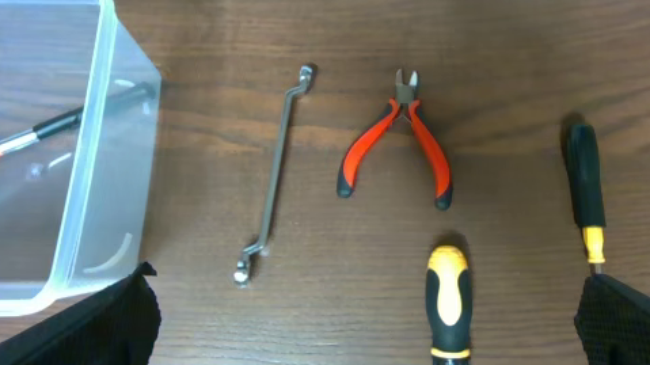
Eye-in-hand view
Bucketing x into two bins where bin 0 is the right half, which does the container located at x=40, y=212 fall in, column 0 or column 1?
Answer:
column 1
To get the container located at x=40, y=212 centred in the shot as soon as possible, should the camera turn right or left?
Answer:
left
